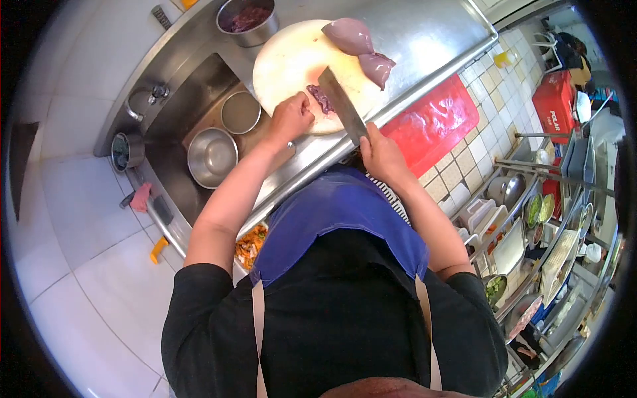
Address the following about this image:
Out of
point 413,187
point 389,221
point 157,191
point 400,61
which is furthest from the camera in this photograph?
point 157,191

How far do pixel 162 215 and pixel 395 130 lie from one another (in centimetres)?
107.8

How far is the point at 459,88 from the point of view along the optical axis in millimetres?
798

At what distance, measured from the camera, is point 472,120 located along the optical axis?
852mm

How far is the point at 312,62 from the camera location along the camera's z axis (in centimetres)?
50.1

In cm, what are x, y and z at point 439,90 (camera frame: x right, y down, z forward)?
(60.0, -48.6, 80.8)

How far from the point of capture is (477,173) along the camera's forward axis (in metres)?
1.428

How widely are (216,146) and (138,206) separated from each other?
0.494 metres

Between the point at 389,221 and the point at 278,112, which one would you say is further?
the point at 278,112

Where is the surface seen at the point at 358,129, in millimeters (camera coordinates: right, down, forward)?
(89, -132, 440)

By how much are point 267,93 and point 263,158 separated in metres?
0.221

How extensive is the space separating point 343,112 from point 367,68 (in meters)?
0.180

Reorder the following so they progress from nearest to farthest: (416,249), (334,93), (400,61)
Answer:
(416,249), (334,93), (400,61)

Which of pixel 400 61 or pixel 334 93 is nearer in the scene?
pixel 334 93

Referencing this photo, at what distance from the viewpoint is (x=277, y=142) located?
0.437 meters

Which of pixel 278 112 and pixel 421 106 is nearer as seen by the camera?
pixel 278 112

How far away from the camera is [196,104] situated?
836 millimetres

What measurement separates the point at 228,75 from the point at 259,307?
973 mm

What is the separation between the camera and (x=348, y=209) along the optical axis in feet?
0.923

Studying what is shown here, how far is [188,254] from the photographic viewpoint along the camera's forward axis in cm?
27.3

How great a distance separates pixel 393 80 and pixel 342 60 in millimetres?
200

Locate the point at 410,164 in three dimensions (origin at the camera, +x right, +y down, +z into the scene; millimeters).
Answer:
(421, -110, 876)

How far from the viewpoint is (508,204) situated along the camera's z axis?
1.062 metres
